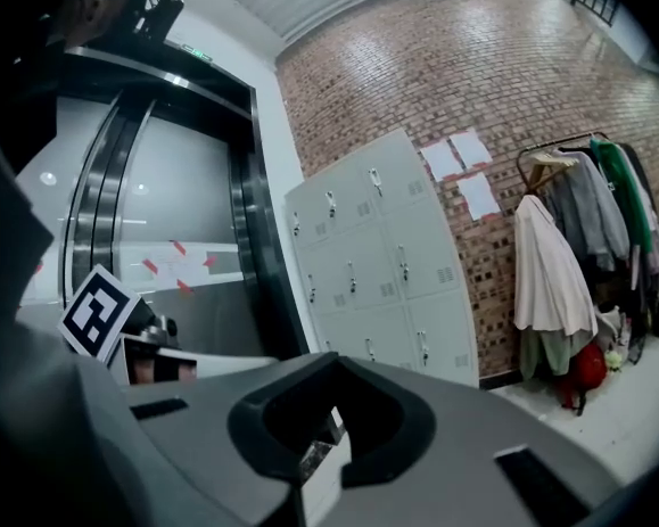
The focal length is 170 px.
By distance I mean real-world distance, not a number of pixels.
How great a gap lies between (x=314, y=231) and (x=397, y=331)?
2.413 feet

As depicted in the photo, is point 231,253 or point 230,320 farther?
point 231,253

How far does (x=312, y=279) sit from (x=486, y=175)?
1.370m

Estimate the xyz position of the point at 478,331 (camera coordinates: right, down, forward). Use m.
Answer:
(1.017, 0.474, 0.898)

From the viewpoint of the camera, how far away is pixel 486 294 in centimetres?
87.5

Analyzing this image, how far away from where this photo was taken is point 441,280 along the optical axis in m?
0.693

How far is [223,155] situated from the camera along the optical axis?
1.058 m

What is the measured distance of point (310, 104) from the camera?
1515mm

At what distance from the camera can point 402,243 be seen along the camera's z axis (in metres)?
0.779

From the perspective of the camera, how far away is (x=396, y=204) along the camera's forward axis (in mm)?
782

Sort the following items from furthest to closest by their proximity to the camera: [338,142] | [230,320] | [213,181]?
[338,142]
[213,181]
[230,320]

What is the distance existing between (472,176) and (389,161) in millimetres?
665

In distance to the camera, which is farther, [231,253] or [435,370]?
[231,253]

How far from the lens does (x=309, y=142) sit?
5.014ft

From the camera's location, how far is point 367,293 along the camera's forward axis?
883mm

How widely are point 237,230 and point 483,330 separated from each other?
1.787 metres

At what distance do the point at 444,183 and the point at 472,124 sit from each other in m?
0.562

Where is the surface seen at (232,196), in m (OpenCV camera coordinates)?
(-0.673, -0.463, 1.063)

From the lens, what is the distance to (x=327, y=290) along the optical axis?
3.303 feet

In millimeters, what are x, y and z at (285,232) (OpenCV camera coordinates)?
(-303, -209, 1141)

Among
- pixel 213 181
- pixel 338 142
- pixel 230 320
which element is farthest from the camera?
pixel 338 142

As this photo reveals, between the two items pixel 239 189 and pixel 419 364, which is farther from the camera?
pixel 239 189

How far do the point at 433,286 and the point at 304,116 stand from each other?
2.079 meters
